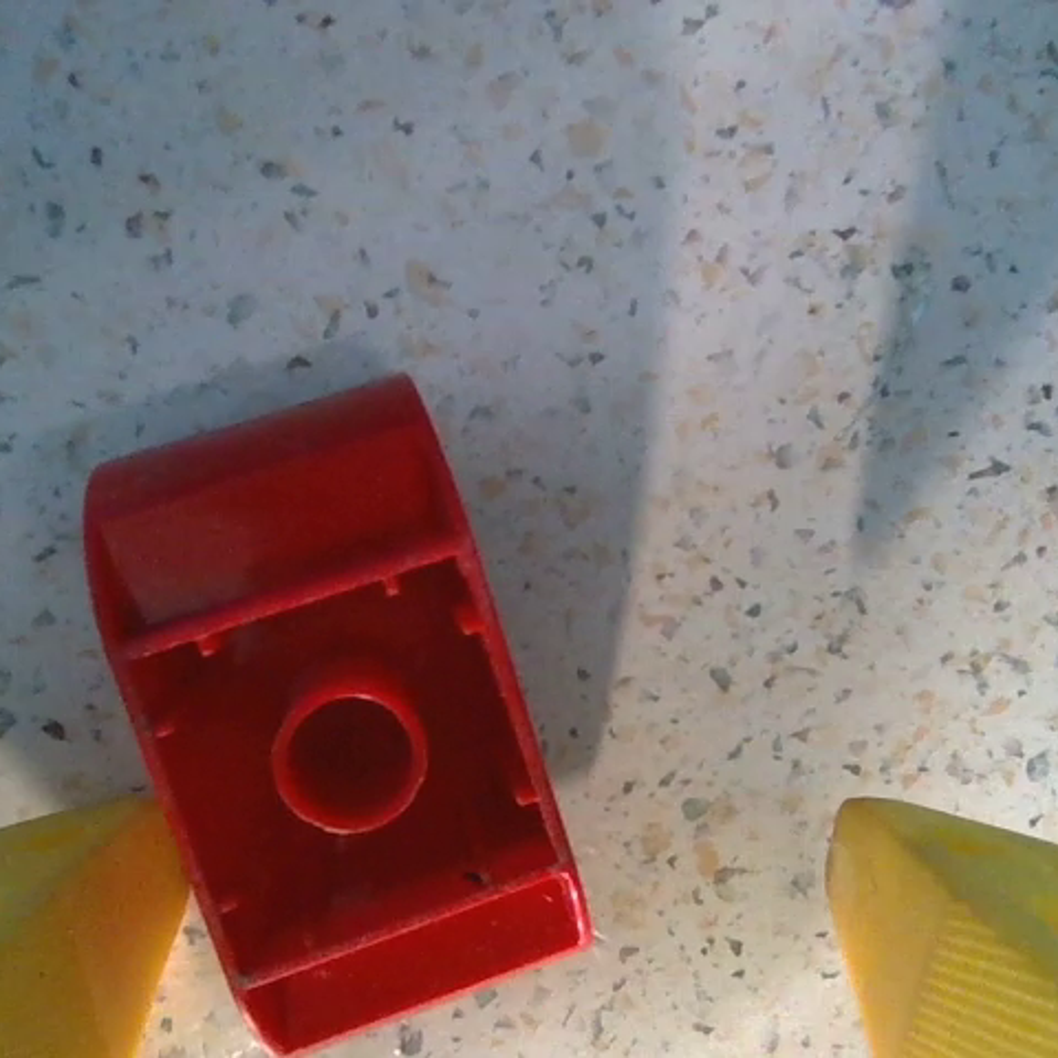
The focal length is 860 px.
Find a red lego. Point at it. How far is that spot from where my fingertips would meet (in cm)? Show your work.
Where the fingertips would meet: pixel (500, 842), depth ≈ 9.3 cm
Red lego: pixel (305, 644), depth ≈ 7.4 cm
Forward = object depth - fingertip depth = 7.4 - 9.3 = -1.9 cm
Right of the fingertips ≈ -1.7 cm
Down from the fingertips ≈ -2.4 cm
Total distance = sqrt(forward^2 + right^2 + down^2) = sqrt((-1.9)^2 + (-1.7)^2 + (-2.4)^2) = 3.5 cm
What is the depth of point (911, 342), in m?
0.101
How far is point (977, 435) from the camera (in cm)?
10.3
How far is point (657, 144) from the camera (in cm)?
9.6
